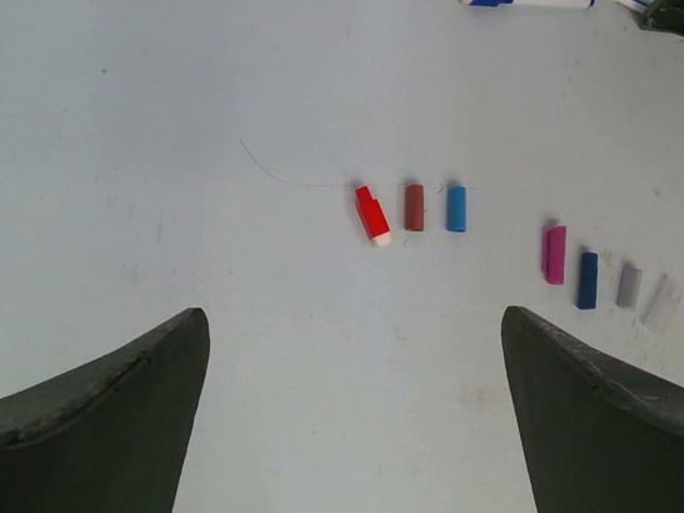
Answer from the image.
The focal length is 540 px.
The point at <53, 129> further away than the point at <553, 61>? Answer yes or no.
No.
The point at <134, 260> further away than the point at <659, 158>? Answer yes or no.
No.
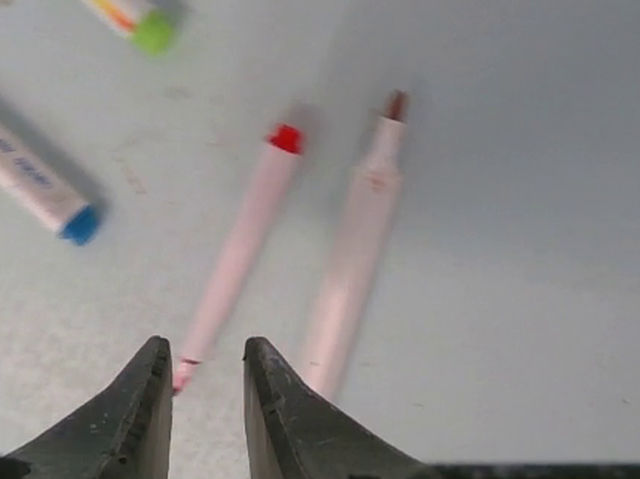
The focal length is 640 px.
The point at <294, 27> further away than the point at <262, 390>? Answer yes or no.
Yes.
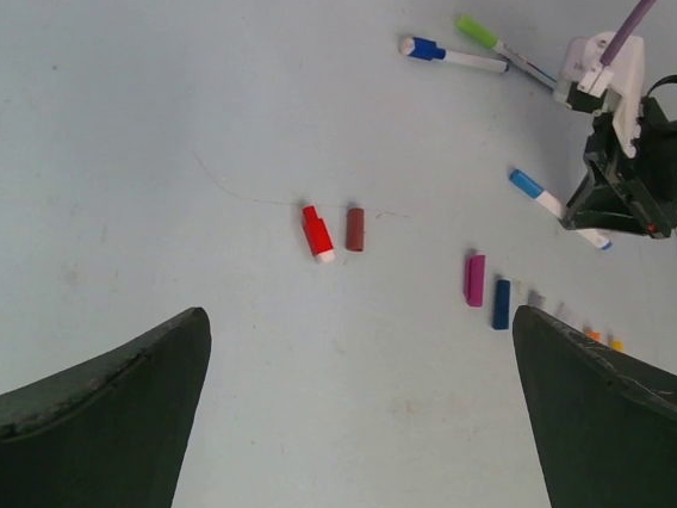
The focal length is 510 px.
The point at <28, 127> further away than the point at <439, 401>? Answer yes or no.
No.
